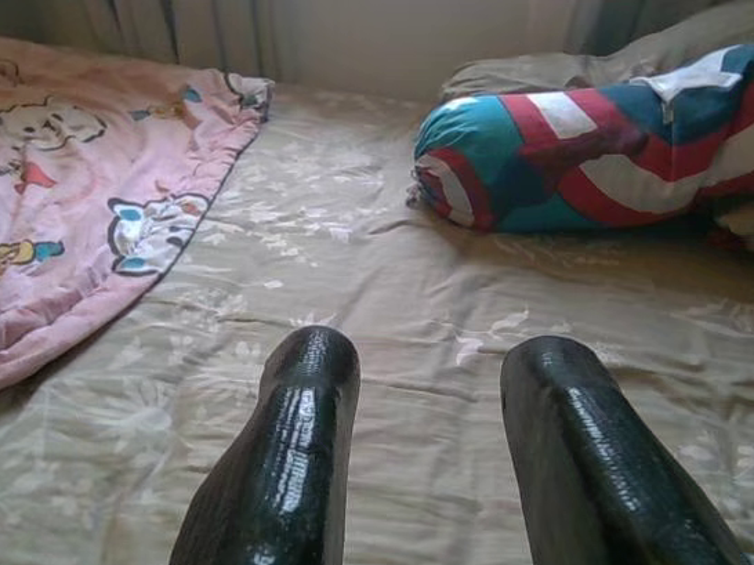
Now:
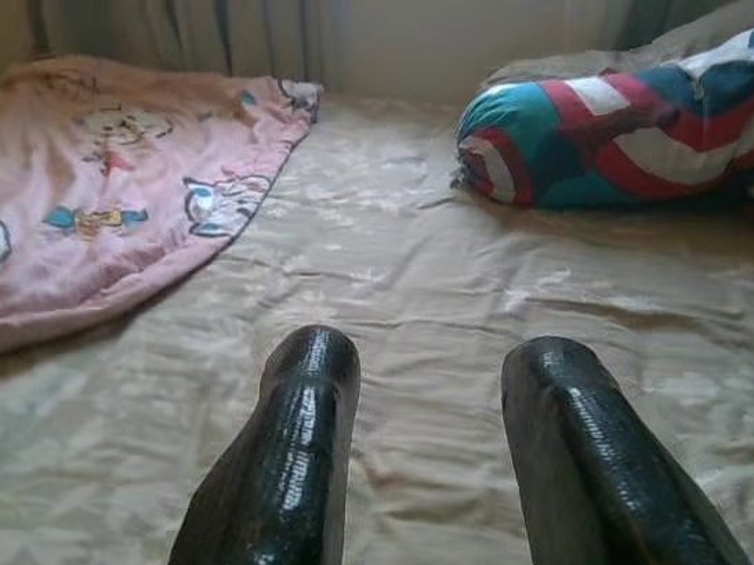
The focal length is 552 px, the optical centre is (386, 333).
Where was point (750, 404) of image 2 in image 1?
[706, 479]
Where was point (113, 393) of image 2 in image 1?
[5, 488]
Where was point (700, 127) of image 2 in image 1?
[669, 155]
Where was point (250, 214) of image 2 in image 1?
[183, 244]
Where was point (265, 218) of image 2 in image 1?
[201, 247]
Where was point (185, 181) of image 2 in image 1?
[111, 202]
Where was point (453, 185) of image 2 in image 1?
[409, 204]
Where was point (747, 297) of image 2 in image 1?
[709, 342]
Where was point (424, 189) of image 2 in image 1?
[378, 208]
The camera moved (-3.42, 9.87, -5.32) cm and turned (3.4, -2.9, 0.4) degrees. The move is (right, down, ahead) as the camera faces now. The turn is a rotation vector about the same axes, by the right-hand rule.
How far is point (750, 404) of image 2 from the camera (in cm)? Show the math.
Match in image 1: (706, 479)
Lens distortion: small
Without the rotation = (706, 479) rotated by (-3.4, 2.9, -0.4) degrees = (752, 518)
Disparity in y = 518 - 404 = 114 px
Pixels from centre = 518 - 333 = 185 px
Depth = (focal length · move down - pixels from centre · move ahead) / disparity = (552 · 9.87 - 185 · (-5.32)) / 114 = (5448.24 - (-984.2)) / 114 = 6432.44 / 114 = 56.4 cm
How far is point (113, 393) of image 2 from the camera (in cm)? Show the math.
Match in image 1: (5, 488)
Lens distortion: small
Without the rotation = (5, 488) rotated by (-3.4, 2.9, -0.4) degrees = (40, 521)
Disparity in y = 521 - 393 = 128 px
Pixels from centre = 521 - 333 = 188 px
Depth = (focal length · move down - pixels from centre · move ahead) / disparity = (552 · 9.87 - 188 · (-5.32)) / 128 = (5448.24 - (-1000.16)) / 128 = 6448.4 / 128 = 50.4 cm
